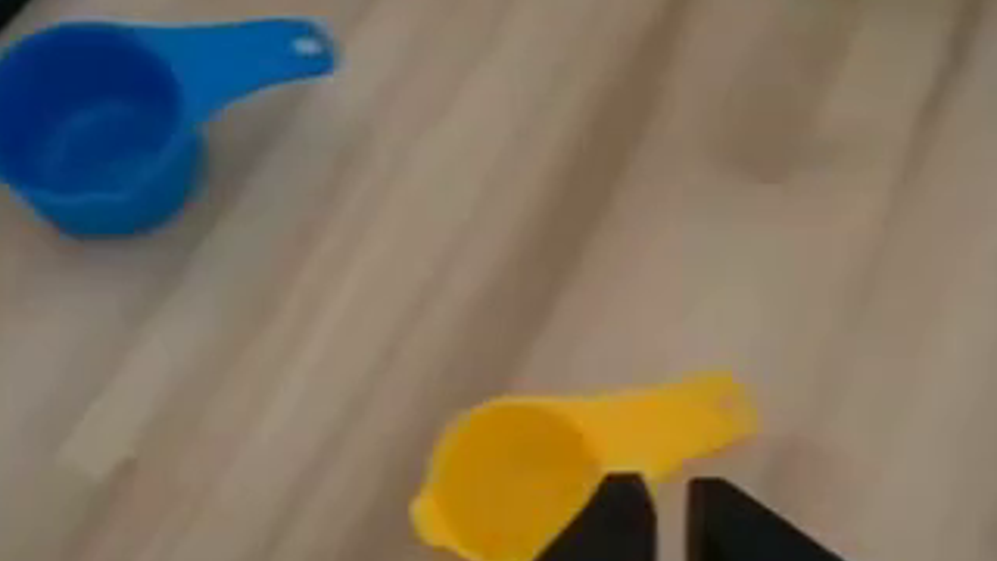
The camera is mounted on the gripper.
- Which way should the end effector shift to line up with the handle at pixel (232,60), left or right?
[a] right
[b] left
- b
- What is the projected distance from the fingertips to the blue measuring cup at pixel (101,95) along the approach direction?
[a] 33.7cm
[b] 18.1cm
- a
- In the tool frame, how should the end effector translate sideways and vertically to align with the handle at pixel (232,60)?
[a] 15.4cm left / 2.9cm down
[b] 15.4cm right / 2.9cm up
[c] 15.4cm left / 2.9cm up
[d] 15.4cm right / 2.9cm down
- c
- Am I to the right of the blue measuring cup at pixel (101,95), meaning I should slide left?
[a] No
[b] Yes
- b
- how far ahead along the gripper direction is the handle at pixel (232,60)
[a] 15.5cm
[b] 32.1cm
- b
